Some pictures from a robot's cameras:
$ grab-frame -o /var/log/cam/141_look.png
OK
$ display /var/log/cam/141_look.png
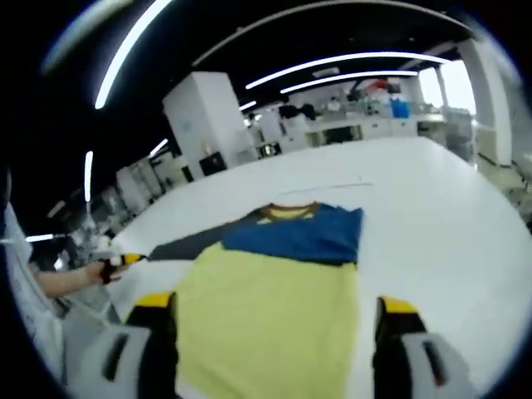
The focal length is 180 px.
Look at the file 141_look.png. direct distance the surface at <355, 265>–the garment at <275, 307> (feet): 0.4
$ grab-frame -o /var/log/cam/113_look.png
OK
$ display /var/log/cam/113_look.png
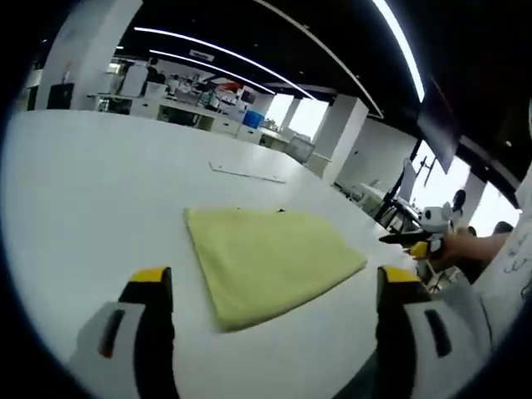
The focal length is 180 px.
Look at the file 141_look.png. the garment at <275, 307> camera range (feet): 0.7
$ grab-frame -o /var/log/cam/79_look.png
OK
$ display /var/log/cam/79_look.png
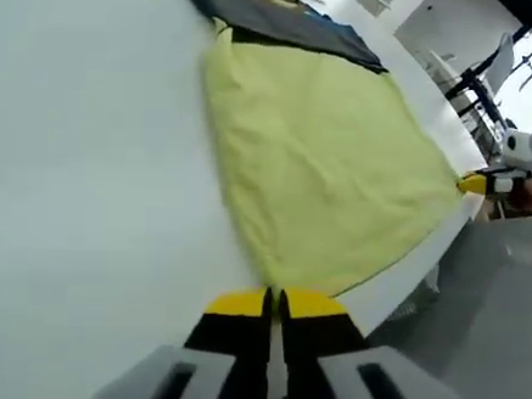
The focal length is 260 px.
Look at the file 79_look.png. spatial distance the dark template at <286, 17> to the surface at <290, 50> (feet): 0.3
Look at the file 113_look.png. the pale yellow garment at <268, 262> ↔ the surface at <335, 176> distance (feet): 15.9
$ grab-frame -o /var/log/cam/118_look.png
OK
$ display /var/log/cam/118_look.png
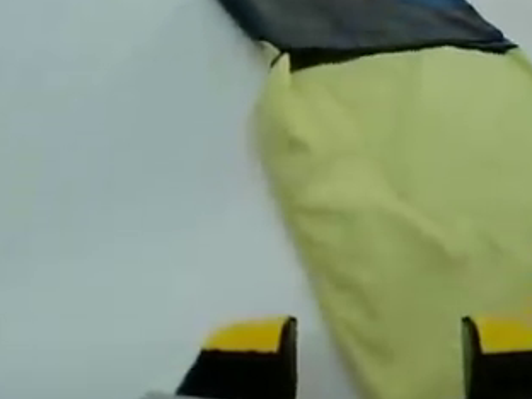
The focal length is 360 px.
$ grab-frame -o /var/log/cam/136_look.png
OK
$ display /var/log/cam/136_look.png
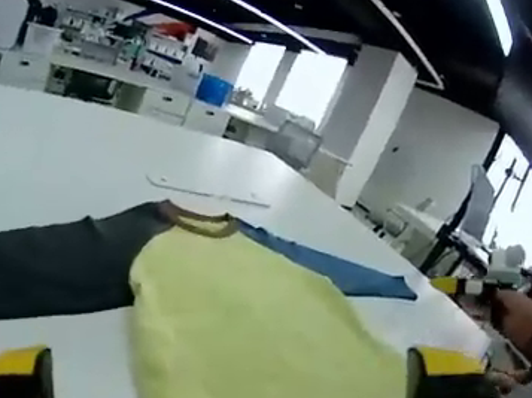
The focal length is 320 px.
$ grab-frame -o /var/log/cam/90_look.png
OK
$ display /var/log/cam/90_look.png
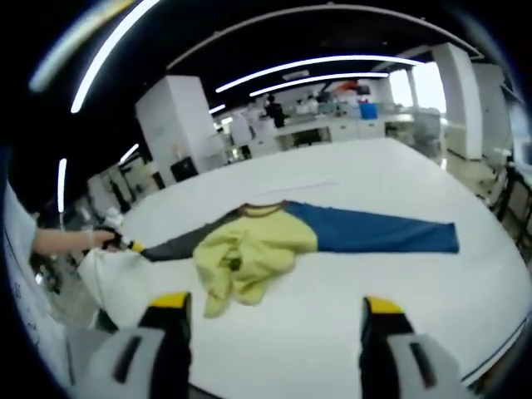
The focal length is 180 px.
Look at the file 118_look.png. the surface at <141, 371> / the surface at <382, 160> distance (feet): 0.6
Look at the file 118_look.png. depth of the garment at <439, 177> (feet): 0.7
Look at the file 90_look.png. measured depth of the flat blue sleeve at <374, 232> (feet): 1.0
